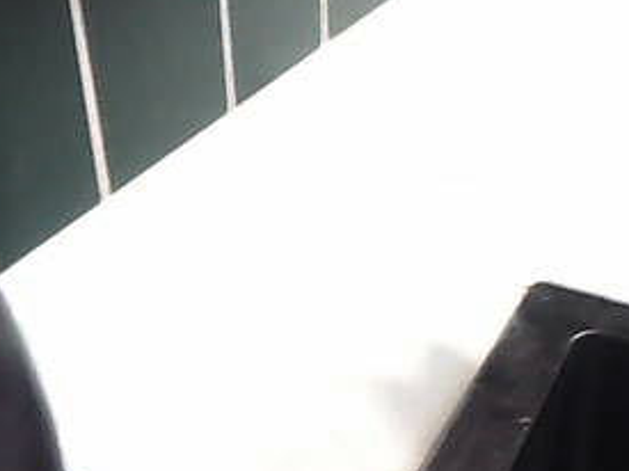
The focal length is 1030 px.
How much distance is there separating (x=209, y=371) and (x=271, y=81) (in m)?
0.129

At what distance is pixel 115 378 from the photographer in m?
0.356

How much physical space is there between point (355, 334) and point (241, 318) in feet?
0.143

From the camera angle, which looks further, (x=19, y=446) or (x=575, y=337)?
(x=575, y=337)

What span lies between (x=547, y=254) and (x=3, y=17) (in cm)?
22.8

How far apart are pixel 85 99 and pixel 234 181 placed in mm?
81

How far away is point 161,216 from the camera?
35.9cm

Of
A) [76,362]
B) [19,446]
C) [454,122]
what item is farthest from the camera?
[454,122]

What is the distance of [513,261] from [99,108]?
174 millimetres

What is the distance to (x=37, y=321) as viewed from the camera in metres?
0.319

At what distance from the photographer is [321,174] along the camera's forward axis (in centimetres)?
46.0

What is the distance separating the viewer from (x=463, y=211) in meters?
0.447

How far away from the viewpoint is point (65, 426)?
1.114 feet

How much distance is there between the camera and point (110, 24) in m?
0.329

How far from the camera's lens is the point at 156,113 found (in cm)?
36.0

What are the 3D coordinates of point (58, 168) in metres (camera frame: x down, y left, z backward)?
(-0.020, 0.077, -0.324)

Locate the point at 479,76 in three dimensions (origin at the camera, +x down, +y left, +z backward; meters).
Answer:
(-0.088, -0.091, -0.571)

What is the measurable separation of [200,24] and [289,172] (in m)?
0.085

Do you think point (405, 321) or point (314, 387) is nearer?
point (314, 387)

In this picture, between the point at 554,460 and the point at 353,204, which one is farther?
the point at 353,204

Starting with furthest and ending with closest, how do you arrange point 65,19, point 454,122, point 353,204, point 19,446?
1. point 454,122
2. point 353,204
3. point 65,19
4. point 19,446

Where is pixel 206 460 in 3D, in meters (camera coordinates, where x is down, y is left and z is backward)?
(0.069, 0.033, -0.324)

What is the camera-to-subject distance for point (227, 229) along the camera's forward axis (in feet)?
1.318
